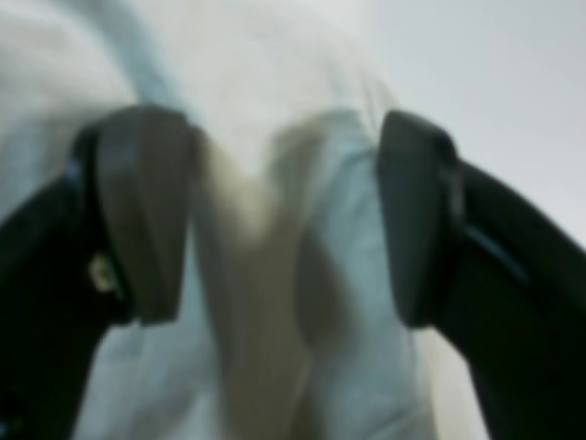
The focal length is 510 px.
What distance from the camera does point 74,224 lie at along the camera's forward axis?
0.082 metres

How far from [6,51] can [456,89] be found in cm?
11.6

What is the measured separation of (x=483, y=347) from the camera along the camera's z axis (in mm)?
83

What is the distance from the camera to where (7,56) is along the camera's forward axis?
4.58 inches

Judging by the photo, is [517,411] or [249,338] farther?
[249,338]

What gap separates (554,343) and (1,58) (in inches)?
4.96

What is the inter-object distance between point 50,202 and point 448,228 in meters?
0.066

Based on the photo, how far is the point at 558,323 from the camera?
67mm

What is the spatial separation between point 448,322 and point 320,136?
51 mm

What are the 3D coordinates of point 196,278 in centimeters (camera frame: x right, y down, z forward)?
(-2.2, 1.3, 11.8)

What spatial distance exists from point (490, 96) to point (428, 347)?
2.80 inches

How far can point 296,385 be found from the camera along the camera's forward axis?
0.119 m

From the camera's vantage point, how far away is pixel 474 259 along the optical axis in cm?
8.2

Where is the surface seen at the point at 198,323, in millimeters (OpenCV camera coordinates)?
(-22, 23, 118)

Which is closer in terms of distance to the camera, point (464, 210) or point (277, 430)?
point (464, 210)

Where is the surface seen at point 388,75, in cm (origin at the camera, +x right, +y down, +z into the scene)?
(2.7, -4.0, 14.0)

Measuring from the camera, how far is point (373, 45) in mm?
140

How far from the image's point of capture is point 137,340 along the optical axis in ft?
0.383

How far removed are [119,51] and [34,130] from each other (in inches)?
1.07

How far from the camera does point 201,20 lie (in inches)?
4.74

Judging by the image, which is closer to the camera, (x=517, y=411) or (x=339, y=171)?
(x=517, y=411)
